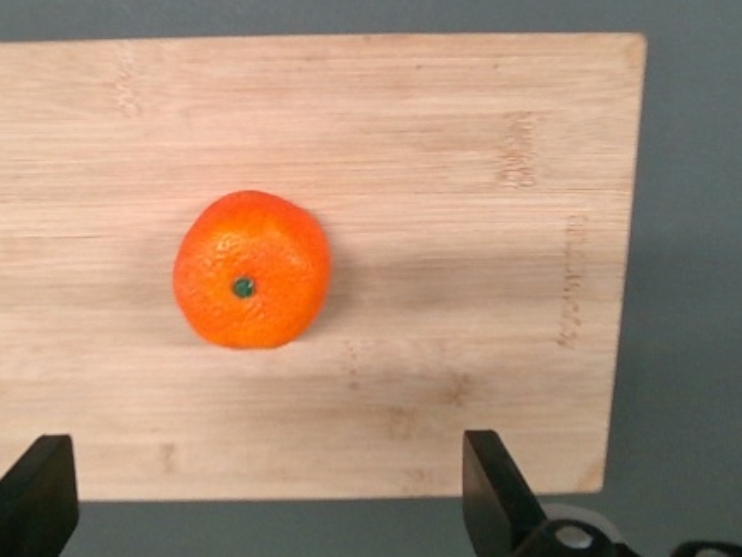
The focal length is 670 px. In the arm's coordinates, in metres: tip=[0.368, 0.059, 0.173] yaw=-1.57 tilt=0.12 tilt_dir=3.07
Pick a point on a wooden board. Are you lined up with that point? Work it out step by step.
Wooden board: at (463, 165)
Spot straight below the gripper: (291, 316)
Error right in the picture ≈ 0.081 m
Error up in the picture ≈ 0.057 m
Picture right, in the arm's axes = (cos(yaw), sin(yaw)) = (cos(-1.57), sin(-1.57)) = (0.001, -1.000)
Picture up, in the arm's axes = (-sin(yaw), cos(yaw)) = (1.000, 0.001)
Move = error right × picture right + error up × picture up = 0.081 × (0.001, -1.000) + 0.057 × (1.000, 0.001) = (0.057, -0.081) m
New position = tip + move = (0.368, 0.059) + (0.057, -0.081) = (0.425, -0.022) m
Distance to move = √(0.057² + (-0.081)²) = 0.099 m
Lined up (within 0.02 m)? 0.099 ≥ 0.02, so no
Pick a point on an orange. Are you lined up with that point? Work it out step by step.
Orange: at (252, 261)
Spot straight below the gripper: (291, 316)
Error right in the picture ≈ -0.015 m
Error up in the picture ≈ 0.025 m
Picture right, in the arm's axes = (cos(yaw), sin(yaw)) = (cos(-1.57), sin(-1.57)) = (0.001, -1.000)
Picture up, in the arm's axes = (-sin(yaw), cos(yaw)) = (1.000, 0.001)
Move = error right × picture right + error up × picture up = -0.015 × (0.001, -1.000) + 0.025 × (1.000, 0.001) = (0.025, 0.015) m
New position = tip + move = (0.368, 0.059) + (0.025, 0.015) = (0.393, 0.074) m
Distance to move = √(0.025² + 0.015²) = 0.029 m
Lined up (within 0.02 m)? 0.029 ≥ 0.02, so no
